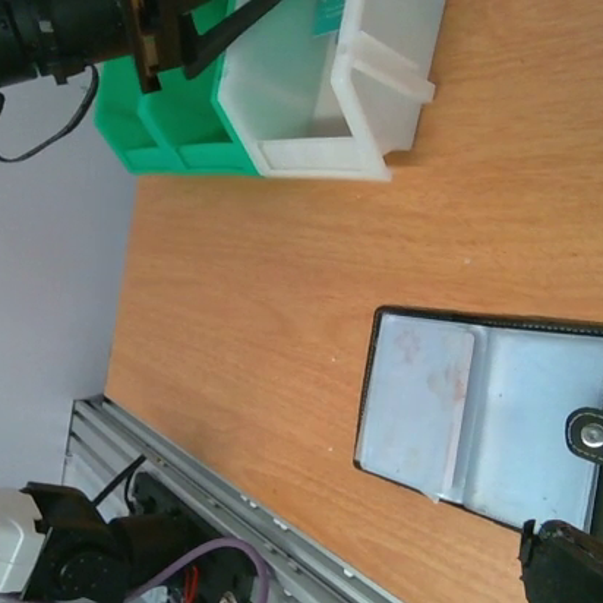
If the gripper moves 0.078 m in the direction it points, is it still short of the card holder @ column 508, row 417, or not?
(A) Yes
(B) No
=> A
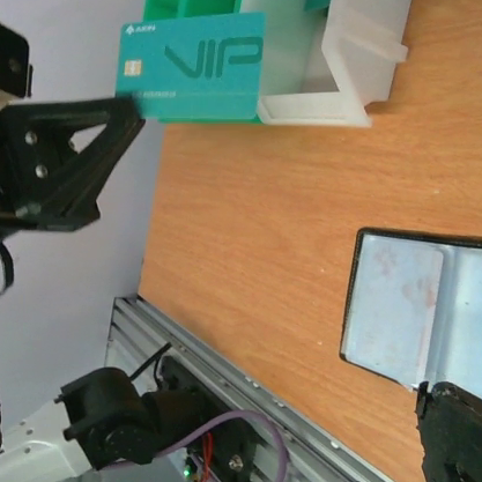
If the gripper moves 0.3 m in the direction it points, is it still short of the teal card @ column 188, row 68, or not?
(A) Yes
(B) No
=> B
